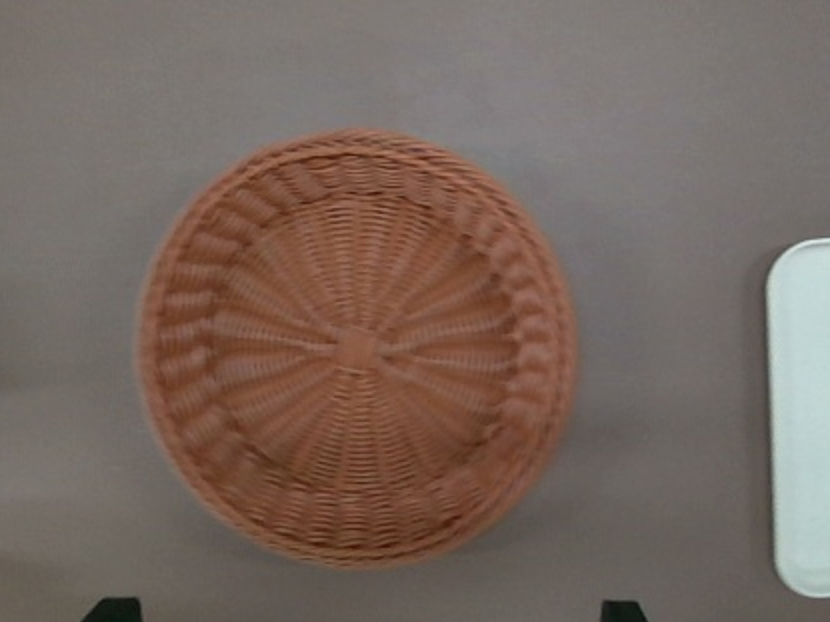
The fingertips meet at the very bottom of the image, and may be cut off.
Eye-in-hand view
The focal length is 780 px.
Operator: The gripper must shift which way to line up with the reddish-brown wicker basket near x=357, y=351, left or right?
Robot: Left
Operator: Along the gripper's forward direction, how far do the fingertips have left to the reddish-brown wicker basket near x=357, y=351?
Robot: 39.8cm
